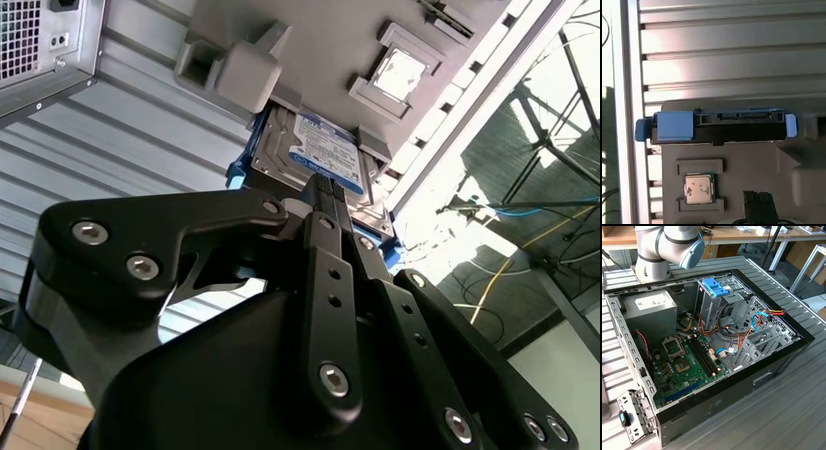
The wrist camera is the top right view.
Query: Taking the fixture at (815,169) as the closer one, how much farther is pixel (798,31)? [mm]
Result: 140 mm.
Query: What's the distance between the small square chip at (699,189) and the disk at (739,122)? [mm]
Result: 165 mm.
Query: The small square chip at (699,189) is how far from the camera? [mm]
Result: 359 mm.
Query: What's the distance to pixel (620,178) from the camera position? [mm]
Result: 385 mm.
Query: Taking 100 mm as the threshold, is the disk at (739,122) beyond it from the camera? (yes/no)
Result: Yes.
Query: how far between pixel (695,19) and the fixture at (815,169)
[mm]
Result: 245 mm.
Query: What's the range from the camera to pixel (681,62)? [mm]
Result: 379 mm.
